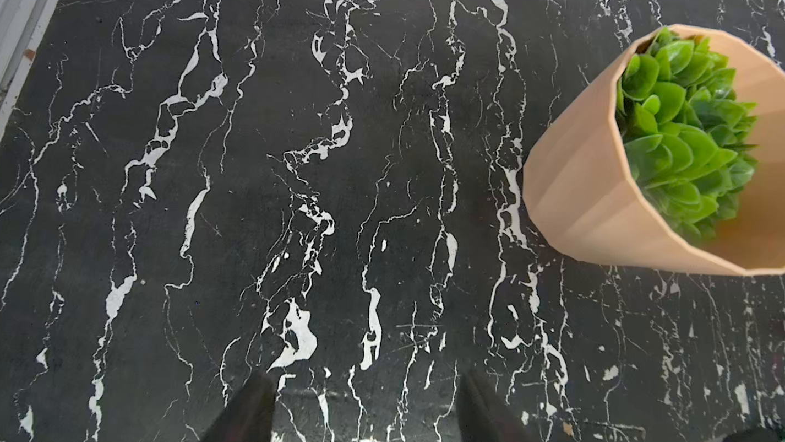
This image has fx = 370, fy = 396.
Of the plant pot seen at <592, 214> and the potted plant seen at <728, 207>, which would the gripper's fingertips have to travel a shorter distance to reach?
Answer:
The plant pot
Is the plant pot seen at <592, 214> located up or down from the green plant seen at <683, 122>, as seen in the picture?
Answer:
Down
Which sideways direction is toward the green plant seen at <683, 122> for the gripper, left or right?
Answer:
Right
